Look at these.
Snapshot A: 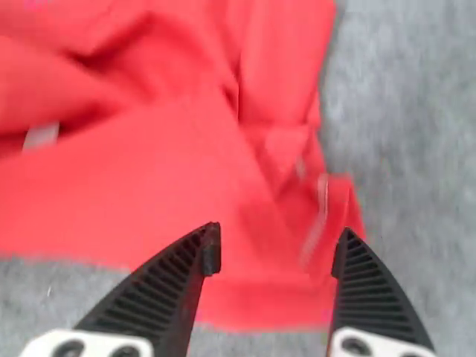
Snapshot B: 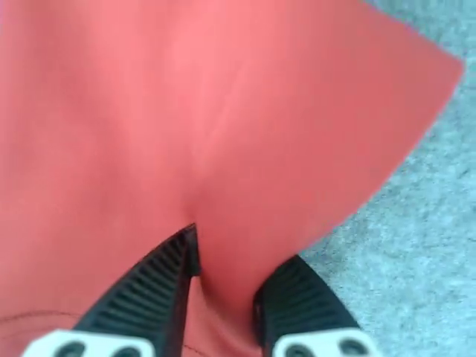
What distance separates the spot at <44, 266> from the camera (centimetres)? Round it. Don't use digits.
Sixteen centimetres
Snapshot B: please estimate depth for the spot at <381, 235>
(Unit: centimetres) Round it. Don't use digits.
Seventeen centimetres
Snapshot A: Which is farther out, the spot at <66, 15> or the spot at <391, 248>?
The spot at <391, 248>
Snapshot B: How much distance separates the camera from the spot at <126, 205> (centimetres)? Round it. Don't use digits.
Sixteen centimetres
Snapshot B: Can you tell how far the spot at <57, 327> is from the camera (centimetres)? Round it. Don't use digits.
Sixteen centimetres
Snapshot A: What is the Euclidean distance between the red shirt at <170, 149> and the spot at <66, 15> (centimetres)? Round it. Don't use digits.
Eight centimetres
